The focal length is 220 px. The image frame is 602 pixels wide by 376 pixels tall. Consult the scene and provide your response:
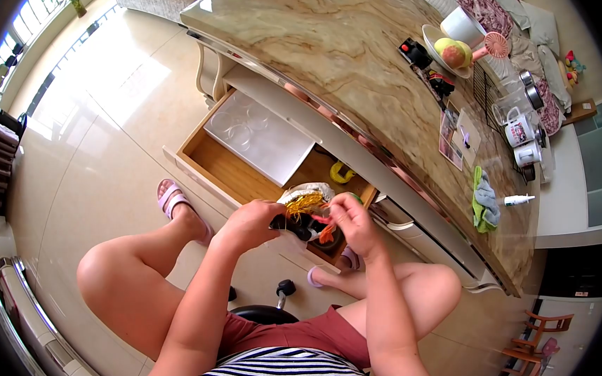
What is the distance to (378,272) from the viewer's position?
0.330 metres

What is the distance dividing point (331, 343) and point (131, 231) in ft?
2.396

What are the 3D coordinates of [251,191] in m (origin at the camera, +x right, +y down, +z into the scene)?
(-0.130, 0.010, 0.557)

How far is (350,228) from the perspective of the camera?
345 mm

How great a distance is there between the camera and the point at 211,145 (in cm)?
55.7

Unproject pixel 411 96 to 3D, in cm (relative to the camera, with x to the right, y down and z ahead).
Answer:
(21.2, -17.6, 34.8)

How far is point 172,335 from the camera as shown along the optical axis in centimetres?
22.6

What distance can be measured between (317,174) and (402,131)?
1.035 ft

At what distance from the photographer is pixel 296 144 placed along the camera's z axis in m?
0.615

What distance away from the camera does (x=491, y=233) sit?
14.07 inches

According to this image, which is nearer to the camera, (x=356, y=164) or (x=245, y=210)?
(x=245, y=210)

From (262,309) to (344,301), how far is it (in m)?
0.311

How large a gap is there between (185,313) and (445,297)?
0.462m

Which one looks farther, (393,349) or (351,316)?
(351,316)

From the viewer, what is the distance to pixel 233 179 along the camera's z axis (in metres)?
0.552

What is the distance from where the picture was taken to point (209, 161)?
0.552 m

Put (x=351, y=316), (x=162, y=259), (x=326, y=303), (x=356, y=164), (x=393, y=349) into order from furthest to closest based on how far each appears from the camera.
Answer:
(x=326, y=303) → (x=356, y=164) → (x=351, y=316) → (x=162, y=259) → (x=393, y=349)

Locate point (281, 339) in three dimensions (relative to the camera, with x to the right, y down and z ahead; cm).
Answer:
(-3.5, 27.3, 31.8)

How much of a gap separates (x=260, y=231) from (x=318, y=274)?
0.393 m

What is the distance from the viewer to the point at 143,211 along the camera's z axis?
598mm

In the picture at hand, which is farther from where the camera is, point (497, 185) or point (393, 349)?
point (497, 185)

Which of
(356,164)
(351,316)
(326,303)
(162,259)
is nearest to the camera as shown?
(162,259)

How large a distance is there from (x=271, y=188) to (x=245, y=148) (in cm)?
13.1
